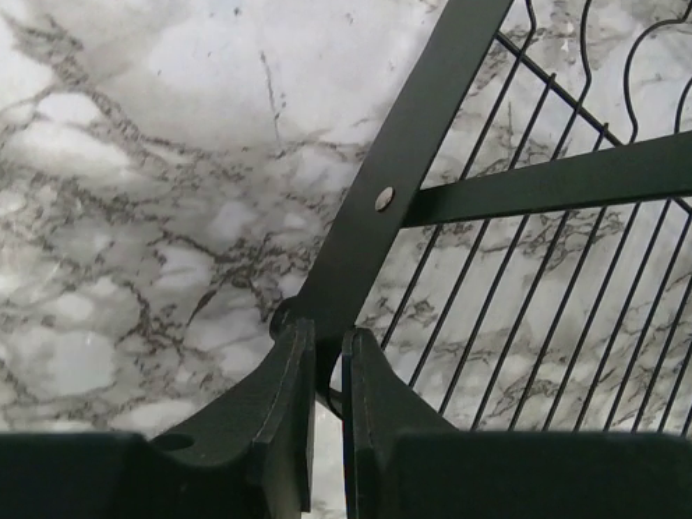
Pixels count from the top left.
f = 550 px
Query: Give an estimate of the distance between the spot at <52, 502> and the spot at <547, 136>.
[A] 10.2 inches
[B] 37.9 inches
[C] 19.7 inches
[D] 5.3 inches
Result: [A] 10.2 inches
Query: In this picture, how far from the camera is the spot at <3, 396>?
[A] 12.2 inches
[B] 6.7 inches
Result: [B] 6.7 inches
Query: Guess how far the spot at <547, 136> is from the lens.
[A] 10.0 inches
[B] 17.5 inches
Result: [A] 10.0 inches
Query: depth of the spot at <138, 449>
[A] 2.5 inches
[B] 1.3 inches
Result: [B] 1.3 inches
